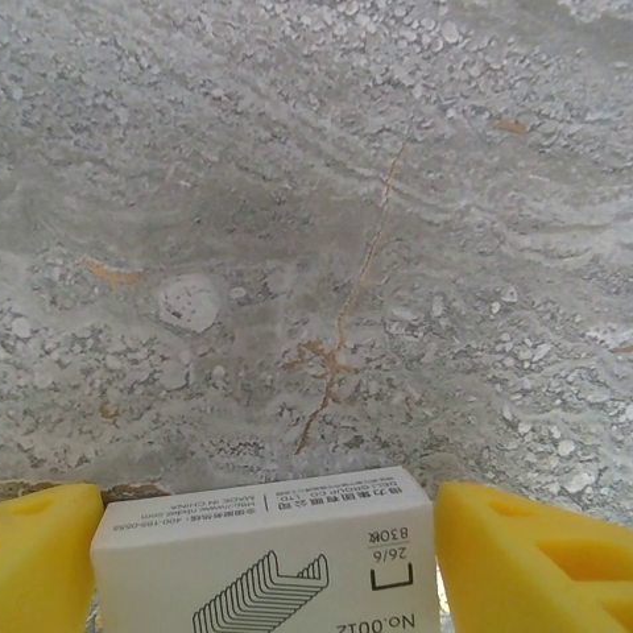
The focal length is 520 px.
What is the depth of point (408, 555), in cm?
8.1
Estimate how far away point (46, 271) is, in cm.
8.9
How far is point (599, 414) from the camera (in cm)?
9.9
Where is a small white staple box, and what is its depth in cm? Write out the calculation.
Pixel: (267, 561)
Edges: (91, 549), (433, 549)
Size in pixels = 433 - 91 = 342 px
Real size ≈ 5.3 cm
Distance = focal length * real size / size in pixels = 520 * 5.3 / 342 = 8.1 cm
